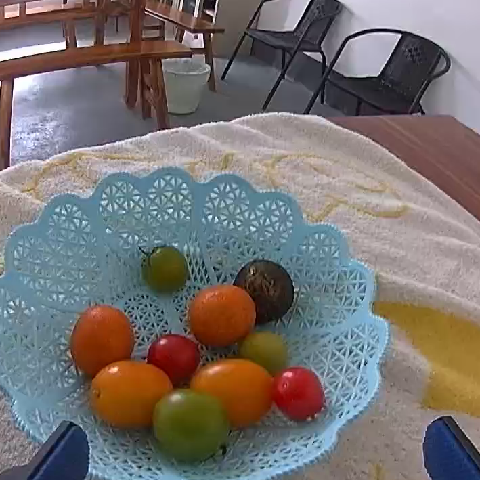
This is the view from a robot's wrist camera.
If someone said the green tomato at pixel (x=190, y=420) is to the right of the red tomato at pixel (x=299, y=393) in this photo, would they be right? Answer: no
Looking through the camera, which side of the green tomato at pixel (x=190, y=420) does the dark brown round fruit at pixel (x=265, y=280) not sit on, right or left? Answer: left
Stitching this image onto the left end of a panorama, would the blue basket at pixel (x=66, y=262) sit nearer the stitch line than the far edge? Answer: no
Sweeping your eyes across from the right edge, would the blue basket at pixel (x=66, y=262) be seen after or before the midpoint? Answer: after
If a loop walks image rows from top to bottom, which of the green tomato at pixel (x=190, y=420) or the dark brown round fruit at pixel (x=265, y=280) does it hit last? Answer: the green tomato
